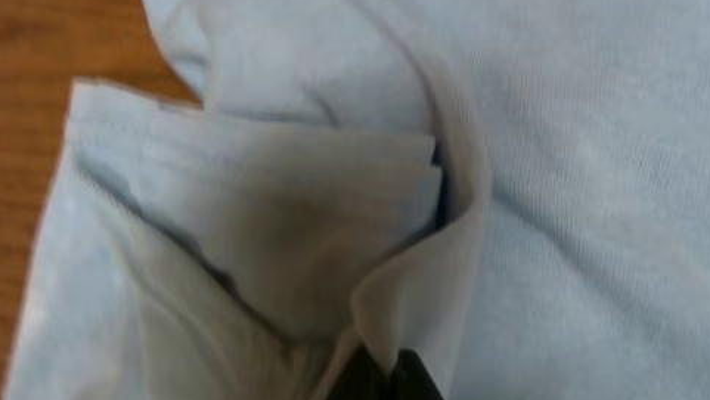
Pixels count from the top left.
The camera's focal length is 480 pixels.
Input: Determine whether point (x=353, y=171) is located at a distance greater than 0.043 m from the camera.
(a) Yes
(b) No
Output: (a) Yes
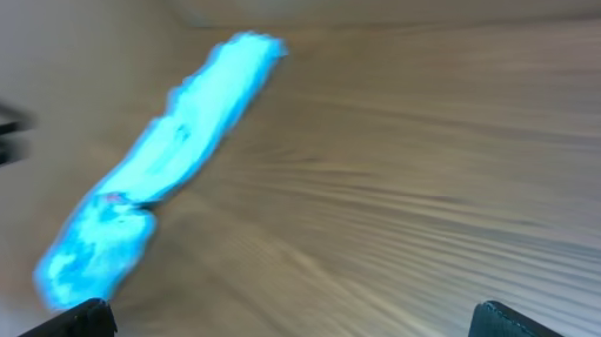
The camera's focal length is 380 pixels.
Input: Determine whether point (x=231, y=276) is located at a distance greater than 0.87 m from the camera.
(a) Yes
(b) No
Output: (b) No
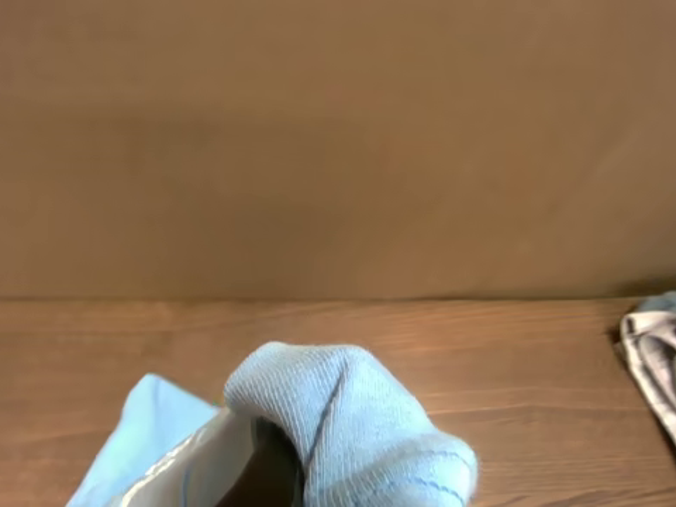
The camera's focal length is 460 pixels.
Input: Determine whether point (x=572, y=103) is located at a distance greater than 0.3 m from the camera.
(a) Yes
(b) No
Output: (a) Yes
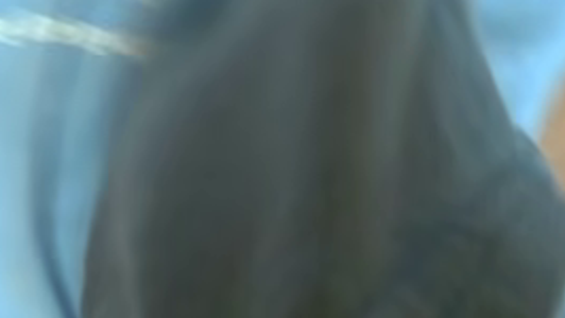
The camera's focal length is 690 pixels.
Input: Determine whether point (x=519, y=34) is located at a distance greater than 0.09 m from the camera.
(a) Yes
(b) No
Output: (a) Yes
